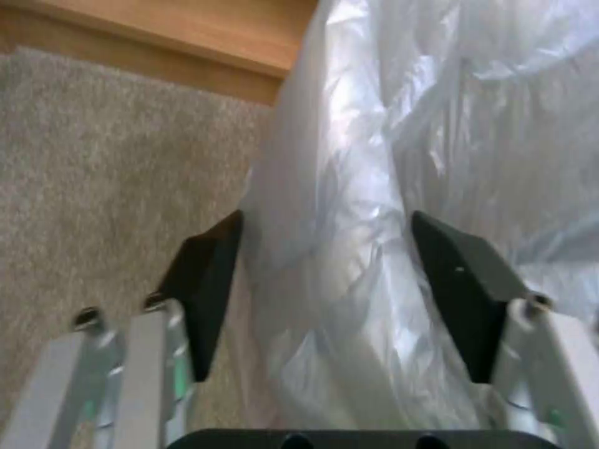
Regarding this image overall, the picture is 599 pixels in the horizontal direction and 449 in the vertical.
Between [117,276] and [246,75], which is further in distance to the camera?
[246,75]

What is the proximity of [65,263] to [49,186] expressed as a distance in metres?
0.07

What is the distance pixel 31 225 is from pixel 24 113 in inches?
4.09

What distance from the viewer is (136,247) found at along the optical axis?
0.33 metres

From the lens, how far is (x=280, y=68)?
0.37m

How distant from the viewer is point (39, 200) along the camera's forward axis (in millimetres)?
318

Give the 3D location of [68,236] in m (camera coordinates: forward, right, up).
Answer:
(0.315, -0.242, -0.010)

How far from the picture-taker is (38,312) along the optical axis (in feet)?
0.96

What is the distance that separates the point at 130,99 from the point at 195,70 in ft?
0.28

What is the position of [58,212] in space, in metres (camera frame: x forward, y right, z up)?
(0.319, -0.256, 0.008)

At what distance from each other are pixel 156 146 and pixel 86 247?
4.45 inches

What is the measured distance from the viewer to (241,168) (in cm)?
38.4

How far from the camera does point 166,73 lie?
0.38 metres

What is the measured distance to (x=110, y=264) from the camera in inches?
12.53

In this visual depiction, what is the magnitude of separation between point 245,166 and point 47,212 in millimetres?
213

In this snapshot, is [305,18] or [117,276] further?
[305,18]

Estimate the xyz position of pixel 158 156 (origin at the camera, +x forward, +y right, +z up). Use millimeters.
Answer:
(362, -169, 60)

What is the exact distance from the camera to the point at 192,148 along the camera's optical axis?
37.6cm

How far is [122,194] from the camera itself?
340 millimetres

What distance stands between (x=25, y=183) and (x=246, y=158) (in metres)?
0.24
